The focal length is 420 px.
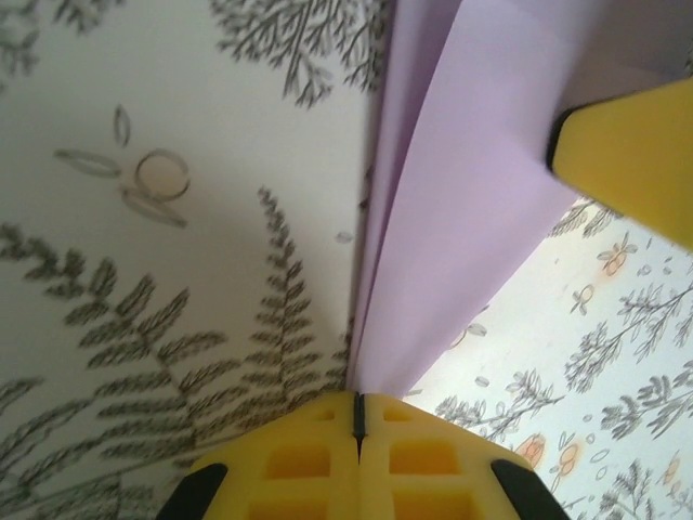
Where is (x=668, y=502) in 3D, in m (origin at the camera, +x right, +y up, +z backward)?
(0.163, -0.123, -0.214)

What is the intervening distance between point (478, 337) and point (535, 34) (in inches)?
2.78

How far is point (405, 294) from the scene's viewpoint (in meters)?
0.092

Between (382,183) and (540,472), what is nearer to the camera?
(382,183)

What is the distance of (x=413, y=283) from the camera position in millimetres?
92

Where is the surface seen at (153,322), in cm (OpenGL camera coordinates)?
(-3.3, -1.0, -6.9)

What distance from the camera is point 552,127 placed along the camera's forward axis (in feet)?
0.321

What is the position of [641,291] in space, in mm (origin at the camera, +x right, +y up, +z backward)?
(99, -11, -142)

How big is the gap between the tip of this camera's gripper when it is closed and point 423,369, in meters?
0.020

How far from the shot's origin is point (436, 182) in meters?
0.087

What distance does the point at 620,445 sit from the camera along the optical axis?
169 mm

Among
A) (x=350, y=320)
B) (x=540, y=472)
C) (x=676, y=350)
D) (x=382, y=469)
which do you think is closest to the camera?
(x=382, y=469)

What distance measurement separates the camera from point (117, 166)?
61mm

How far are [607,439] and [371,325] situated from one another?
132 mm

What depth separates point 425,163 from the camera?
0.085 meters

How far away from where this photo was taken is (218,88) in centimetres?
6.4

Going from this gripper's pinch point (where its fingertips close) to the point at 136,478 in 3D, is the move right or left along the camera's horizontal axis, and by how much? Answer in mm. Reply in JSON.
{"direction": "left", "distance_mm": 40}

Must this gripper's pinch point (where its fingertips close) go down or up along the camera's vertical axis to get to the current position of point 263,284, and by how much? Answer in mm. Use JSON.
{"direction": "up", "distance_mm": 30}

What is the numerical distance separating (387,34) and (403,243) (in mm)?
39

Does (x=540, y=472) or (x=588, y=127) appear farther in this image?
(x=540, y=472)

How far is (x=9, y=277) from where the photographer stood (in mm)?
58

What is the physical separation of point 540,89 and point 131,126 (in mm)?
82

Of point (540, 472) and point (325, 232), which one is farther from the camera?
point (540, 472)

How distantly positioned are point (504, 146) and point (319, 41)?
1.85 inches

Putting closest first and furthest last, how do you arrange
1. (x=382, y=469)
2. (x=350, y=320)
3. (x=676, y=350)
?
(x=382, y=469) → (x=350, y=320) → (x=676, y=350)

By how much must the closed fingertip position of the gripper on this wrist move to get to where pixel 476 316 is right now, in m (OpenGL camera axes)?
(0.030, 0.020, -0.012)

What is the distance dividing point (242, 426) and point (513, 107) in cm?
8.7
